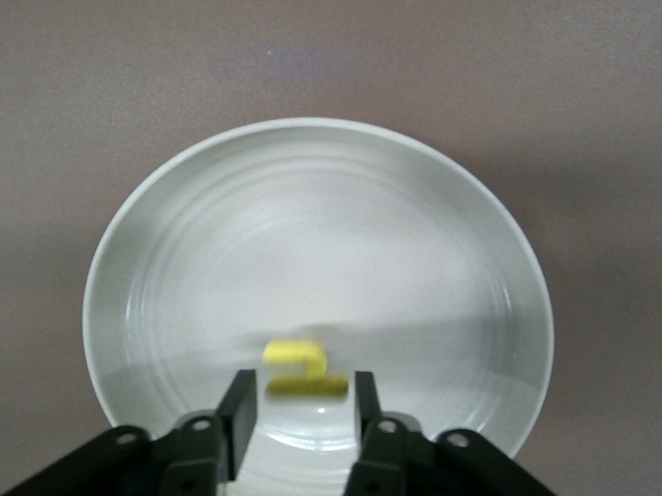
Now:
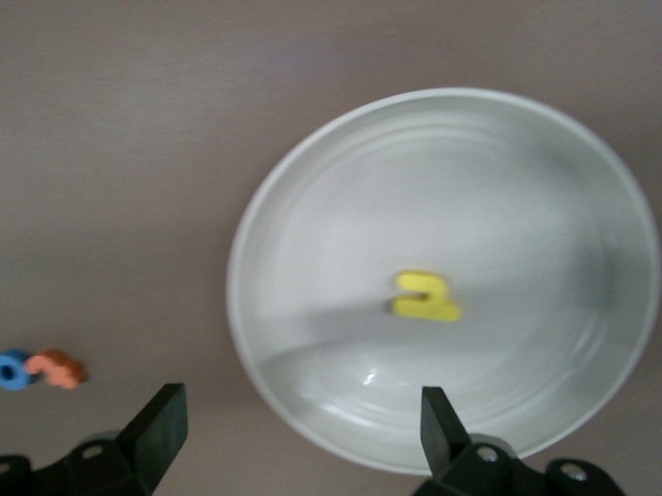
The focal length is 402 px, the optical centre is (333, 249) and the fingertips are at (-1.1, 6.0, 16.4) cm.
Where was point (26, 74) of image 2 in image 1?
out of view
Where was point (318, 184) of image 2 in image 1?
[190, 215]
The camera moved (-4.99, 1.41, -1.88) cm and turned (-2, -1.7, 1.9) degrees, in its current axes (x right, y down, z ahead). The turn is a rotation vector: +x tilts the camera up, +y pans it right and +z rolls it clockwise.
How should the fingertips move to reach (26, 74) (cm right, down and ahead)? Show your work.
Match in image 1: out of view, so can't triangulate
Depth ≈ 19.8 cm
Right of the camera ≈ -15.3 cm
Down from the camera ≈ -8.7 cm
From the fingertips = (right, down, depth) - fingertips = (-15.3, -8.7, 19.8) - (-1.1, 6.0, 16.4) = (-14.2, -14.7, 3.4) cm
Between the fingers? no
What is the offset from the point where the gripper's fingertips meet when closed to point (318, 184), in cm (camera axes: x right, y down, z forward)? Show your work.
Match in image 1: (190, 215)
Lens distortion: small
With the camera's turn undone = (190, 215) rotated by (2, 1.7, -1.9) degrees = (202, 206)
Shift in x = 202 - 318 = -116 px
Pixels from centre = 202 - 333 = -131 px
Depth = (focal length × move right - pixels from centre × move ahead) / shift = (402 × (-4.99) - (-131) × (-1.88)) / (-116) = (-2005.98 - 246.28) / (-116) = -2252.26 / (-116) = 19.4 cm
Right of the camera = (x - centre x) × depth / focal length = (318 - 333) × 19.4 / 402 = -0.7 cm
Down from the camera = (y - centre y) × depth / focal length = (184 - 249) × 19.4 / 402 = -3.1 cm
From the fingertips = (right, down, depth) - fingertips = (-0.7, -3.1, 19.4) - (-1.1, 6.0, 16.4) = (0.4, -9.1, 3.0) cm
Between the fingers? no
